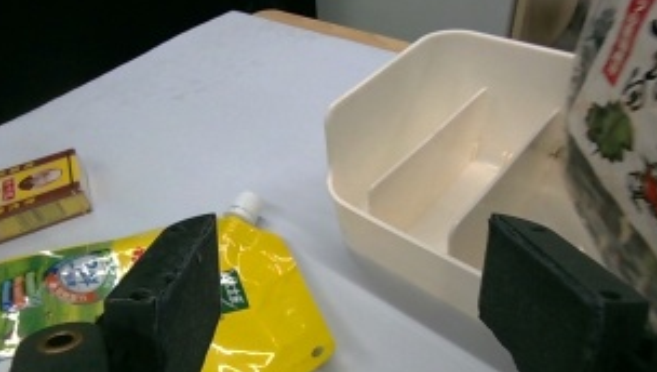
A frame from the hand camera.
| depth at the yellow spouted pouch at <277, 303> | 26.0 centimetres |
| the point at <264, 277> ↔ the yellow spouted pouch at <277, 303> distance | 2.2 centimetres |
| the cream divided tray at <396, 96> depth (from camera) | 30.2 centimetres |
| measured depth of the point at <349, 336> | 25.2 centimetres |
| the point at <349, 336> distance from the point at <236, 230> | 10.0 centimetres |
| farther object (the point at <470, 180> | the point at <517, 29>) | the point at <517, 29> |
| closer one (the point at <61, 238>, the point at <316, 96>) | the point at <61, 238> |
